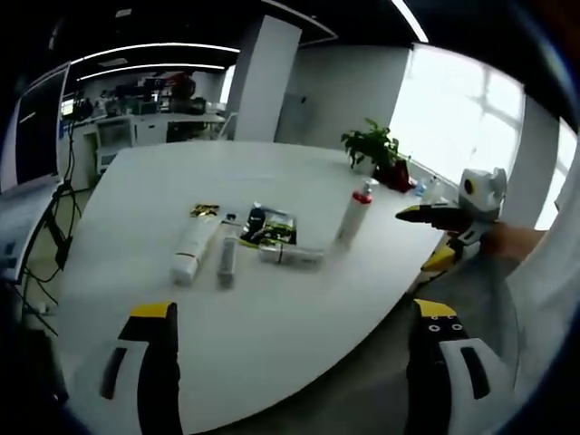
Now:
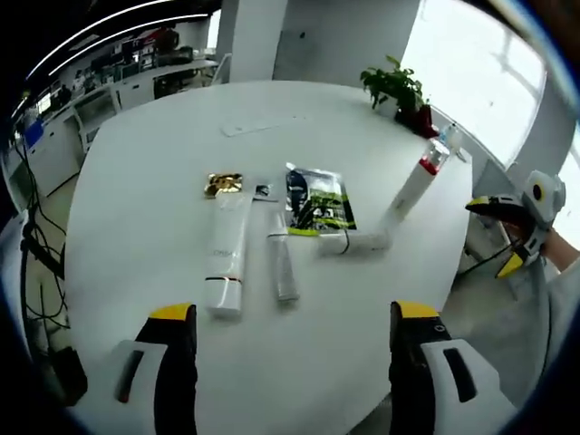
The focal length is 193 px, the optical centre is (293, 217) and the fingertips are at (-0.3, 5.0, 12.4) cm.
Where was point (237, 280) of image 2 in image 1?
[196, 258]
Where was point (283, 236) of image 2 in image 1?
[233, 239]
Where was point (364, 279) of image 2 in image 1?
[294, 281]
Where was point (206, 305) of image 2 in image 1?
[171, 267]
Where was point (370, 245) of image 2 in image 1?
[302, 256]
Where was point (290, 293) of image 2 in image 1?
[227, 270]
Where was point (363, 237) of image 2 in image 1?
[296, 249]
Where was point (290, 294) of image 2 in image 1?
[227, 271]
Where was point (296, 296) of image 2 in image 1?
[231, 274]
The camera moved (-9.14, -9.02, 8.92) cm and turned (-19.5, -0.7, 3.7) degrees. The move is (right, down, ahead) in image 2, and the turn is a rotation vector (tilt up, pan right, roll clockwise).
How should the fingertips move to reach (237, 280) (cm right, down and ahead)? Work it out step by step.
Match in image 1: (196, 258)
Lens distortion: large, but it has little effect on this depth
Without the rotation = (196, 258) rotated by (19.5, 0.7, -3.7) degrees = (201, 198)
Shift in y = 198 - 280 = -82 px
Pixels from centre = 198 - 217 = -19 px
Depth = (focal length * move down - pixels from centre * move ahead) / shift = (193 * (-9.02) - (-19) * 8.92) / (-82) = (-1740.86 - (-169.48)) / (-82) = -1571.38 / (-82) = 19.2 cm
Right of the camera: about -6.0 cm
Down from the camera: about 6.7 cm
Offset = (right, down, depth) - fingertips = (-6.0, 6.7, 19.2) - (-0.3, 5.0, 12.4) = (-5.7, 1.7, 6.8) cm
Would closing now pinch that exact spot? no
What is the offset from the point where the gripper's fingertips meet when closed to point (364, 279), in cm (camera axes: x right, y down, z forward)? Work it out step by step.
Match in image 1: (294, 281)
Lens distortion: too large to triangulate
Depth: about 25.2 cm
Right of the camera: about 10.1 cm
Down from the camera: about 8.8 cm
Offset = (right, down, depth) - fingertips = (10.1, 8.8, 25.2) - (-0.3, 5.0, 12.4) = (10.4, 3.8, 12.8) cm
Would closing now pinch that exact spot? no
